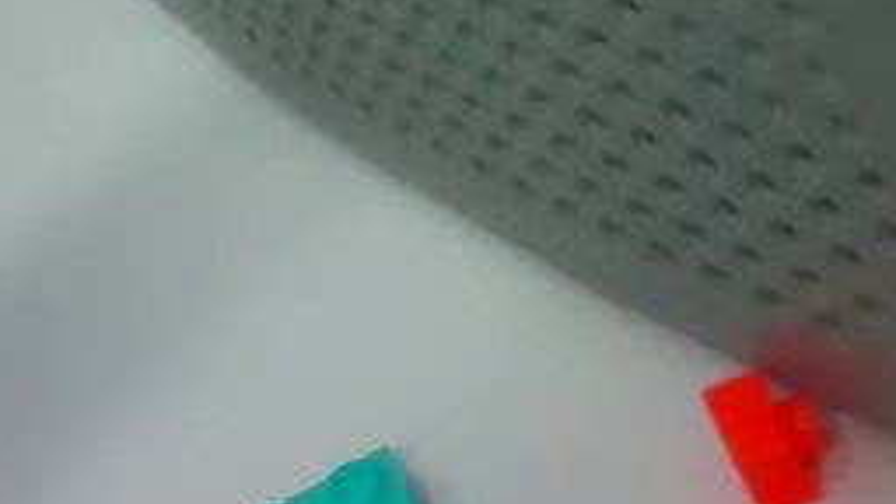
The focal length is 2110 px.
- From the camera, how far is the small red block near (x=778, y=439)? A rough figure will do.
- about 13 inches
